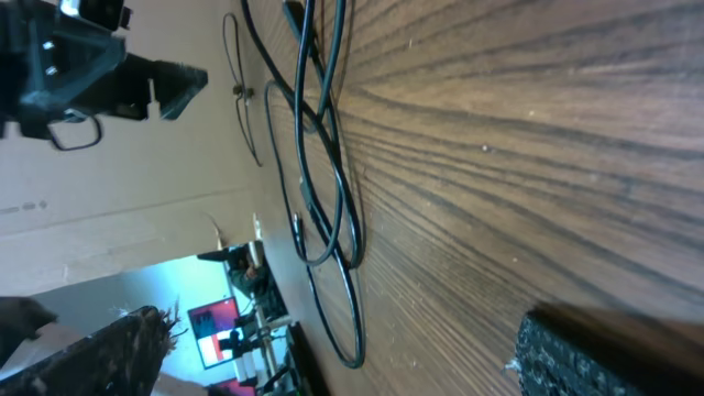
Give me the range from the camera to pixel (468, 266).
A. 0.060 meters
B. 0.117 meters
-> B.
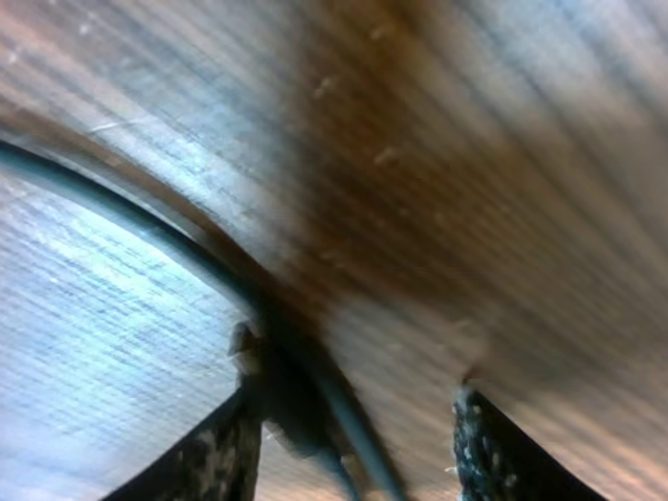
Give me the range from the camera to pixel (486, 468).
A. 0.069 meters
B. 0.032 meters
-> A.
